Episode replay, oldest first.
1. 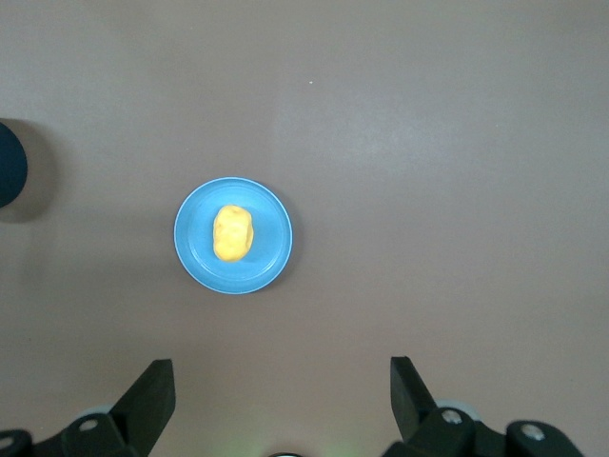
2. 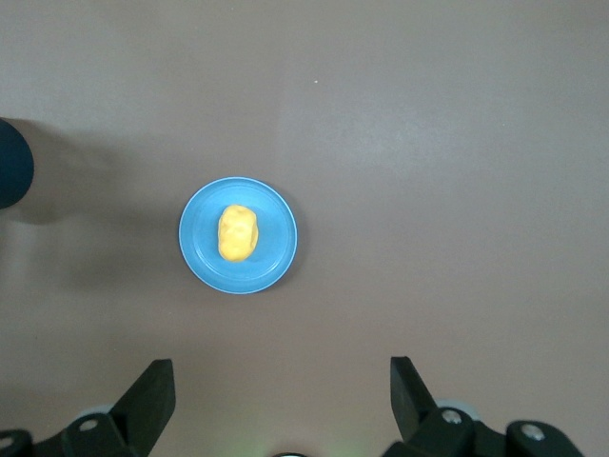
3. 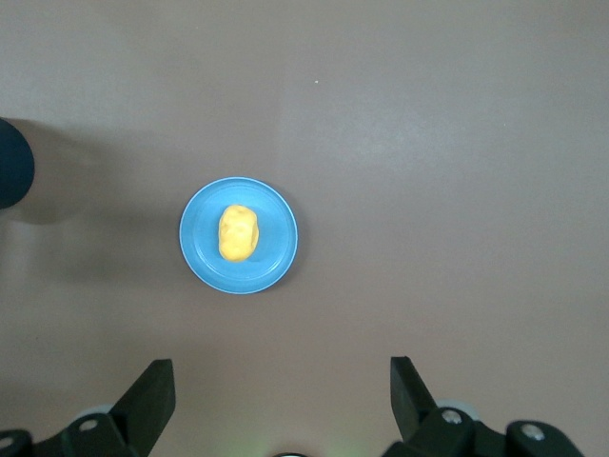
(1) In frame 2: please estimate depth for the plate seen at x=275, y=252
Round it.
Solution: About 0.64 m.
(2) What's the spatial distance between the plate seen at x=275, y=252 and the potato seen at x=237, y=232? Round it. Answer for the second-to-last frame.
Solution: It's about 0.08 m.
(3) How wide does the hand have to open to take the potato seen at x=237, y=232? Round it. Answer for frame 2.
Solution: Around 0.06 m, I'd say.
